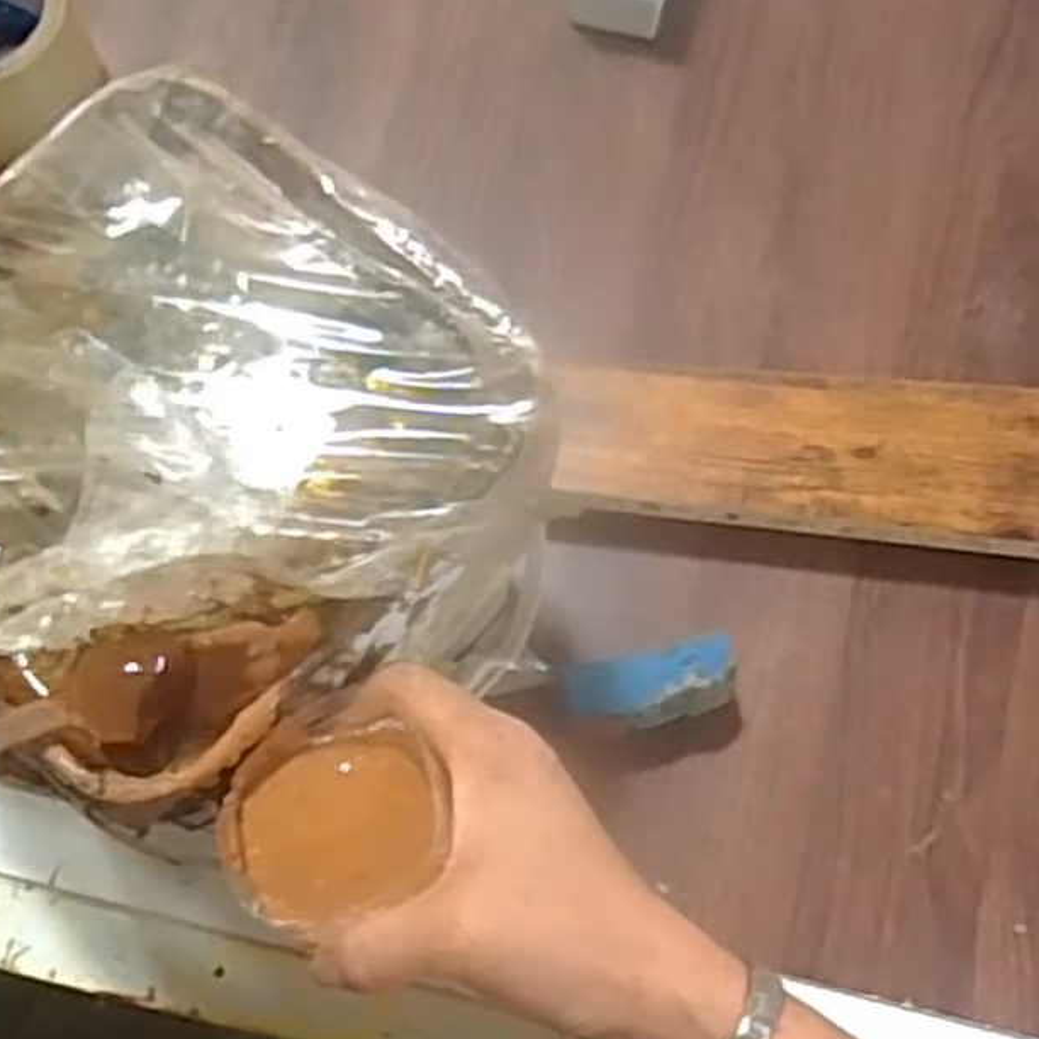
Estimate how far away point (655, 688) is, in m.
0.512
